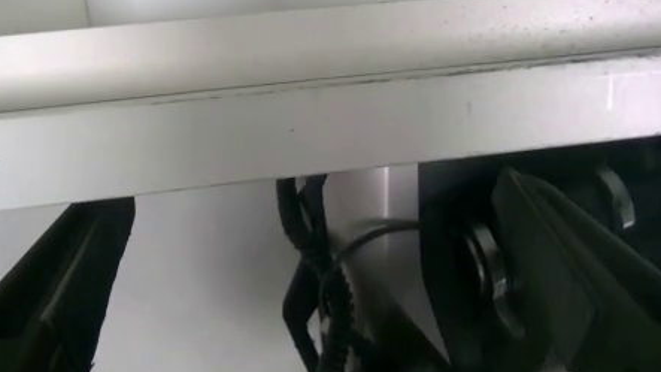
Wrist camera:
Seen from the camera, point (214, 286) lies at a depth of 64 centimeters.
Of point (120, 354) and point (121, 11), the shallower in depth is point (121, 11).
Looking through the camera, point (151, 2) is about 23 centimeters away.
